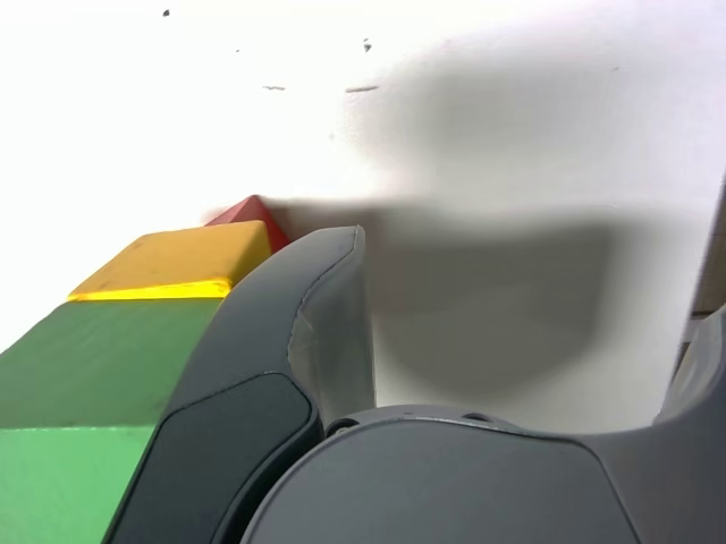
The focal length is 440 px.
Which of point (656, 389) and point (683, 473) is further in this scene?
point (656, 389)

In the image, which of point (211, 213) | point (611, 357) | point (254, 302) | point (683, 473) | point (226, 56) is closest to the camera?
point (683, 473)

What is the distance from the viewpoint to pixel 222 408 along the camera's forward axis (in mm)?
70

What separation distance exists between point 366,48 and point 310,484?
14.1cm

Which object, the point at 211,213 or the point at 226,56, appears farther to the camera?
the point at 211,213

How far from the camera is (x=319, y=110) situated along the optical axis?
16.0 cm

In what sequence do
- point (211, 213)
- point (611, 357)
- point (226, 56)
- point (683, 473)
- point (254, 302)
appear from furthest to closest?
point (611, 357)
point (211, 213)
point (226, 56)
point (254, 302)
point (683, 473)

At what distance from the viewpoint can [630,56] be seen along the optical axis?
0.496ft

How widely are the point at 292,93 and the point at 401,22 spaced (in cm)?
4.4

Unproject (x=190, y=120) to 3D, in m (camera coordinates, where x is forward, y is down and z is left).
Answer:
(0.162, -0.056, 0.062)

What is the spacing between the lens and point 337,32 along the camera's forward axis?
14.9cm

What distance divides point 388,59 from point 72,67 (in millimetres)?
111

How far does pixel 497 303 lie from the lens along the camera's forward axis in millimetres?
195

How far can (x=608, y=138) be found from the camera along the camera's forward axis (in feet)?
0.535

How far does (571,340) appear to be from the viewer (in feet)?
0.667

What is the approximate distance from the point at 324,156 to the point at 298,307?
9.4cm

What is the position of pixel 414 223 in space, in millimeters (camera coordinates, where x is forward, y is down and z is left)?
(179, -20, -22)

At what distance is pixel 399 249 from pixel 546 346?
8.5 centimetres

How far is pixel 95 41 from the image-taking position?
0.150 m

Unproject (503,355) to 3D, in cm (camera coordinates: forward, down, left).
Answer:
(20.7, 3.9, -6.7)

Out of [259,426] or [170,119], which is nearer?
[259,426]

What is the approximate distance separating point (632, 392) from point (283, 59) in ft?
0.717

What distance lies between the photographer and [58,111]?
16.1 cm
